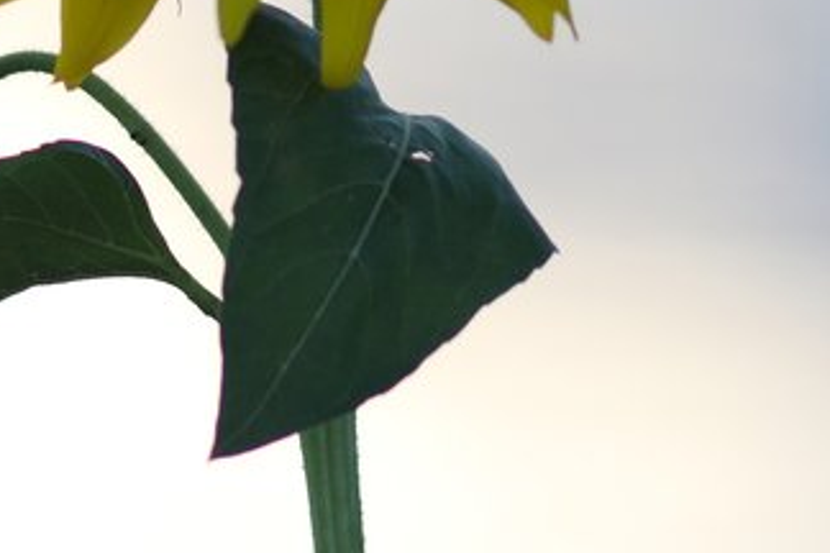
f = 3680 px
Looking at this photo, what's the depth of the green stem at (129, 124)? Answer: Roughly 57 centimetres.
